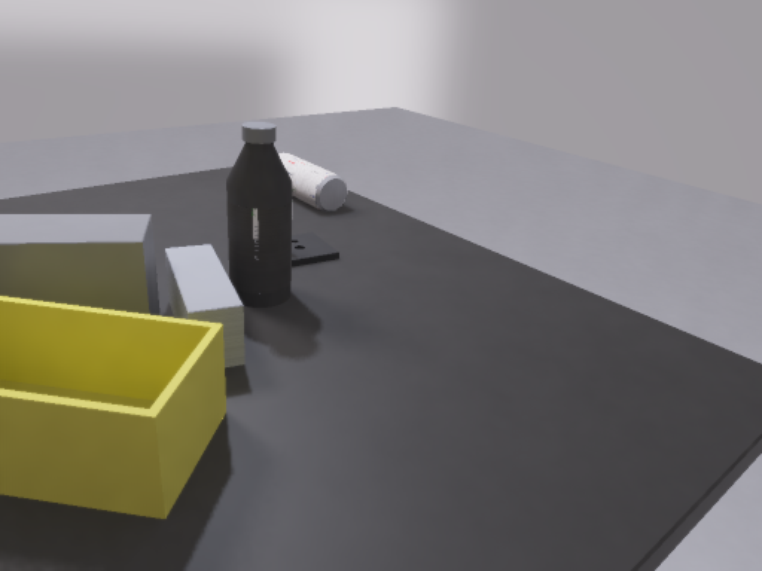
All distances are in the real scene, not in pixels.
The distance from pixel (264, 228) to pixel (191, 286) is 0.09 m.
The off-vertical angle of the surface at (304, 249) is 89 degrees.
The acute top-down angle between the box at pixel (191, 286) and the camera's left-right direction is 66 degrees.
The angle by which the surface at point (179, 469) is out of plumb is 0 degrees.
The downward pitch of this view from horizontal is 25 degrees.
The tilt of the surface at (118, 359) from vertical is 0 degrees.
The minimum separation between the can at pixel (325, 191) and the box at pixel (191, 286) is 0.27 m.
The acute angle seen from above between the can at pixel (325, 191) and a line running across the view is 51 degrees.
